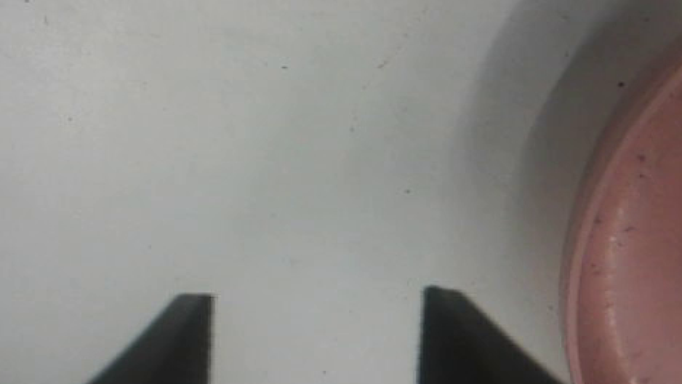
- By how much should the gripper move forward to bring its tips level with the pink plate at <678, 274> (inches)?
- 4in
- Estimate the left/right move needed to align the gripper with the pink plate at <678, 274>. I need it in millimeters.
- right: 122mm
